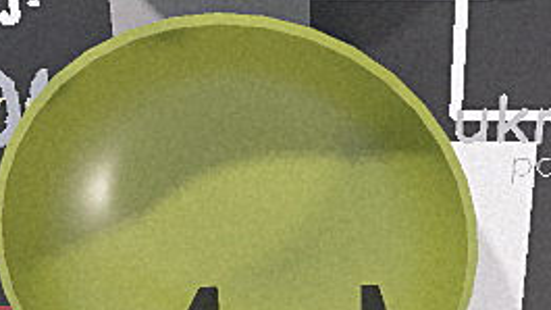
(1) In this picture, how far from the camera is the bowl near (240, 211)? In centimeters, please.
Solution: Around 23.2 cm
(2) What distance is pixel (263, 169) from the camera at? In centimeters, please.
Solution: Around 22.5 cm
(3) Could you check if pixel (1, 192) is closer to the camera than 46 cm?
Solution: Yes
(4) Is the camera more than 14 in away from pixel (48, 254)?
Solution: No
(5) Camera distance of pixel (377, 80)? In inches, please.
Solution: Around 7.2 in
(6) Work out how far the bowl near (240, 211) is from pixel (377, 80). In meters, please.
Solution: Around 0.076 m
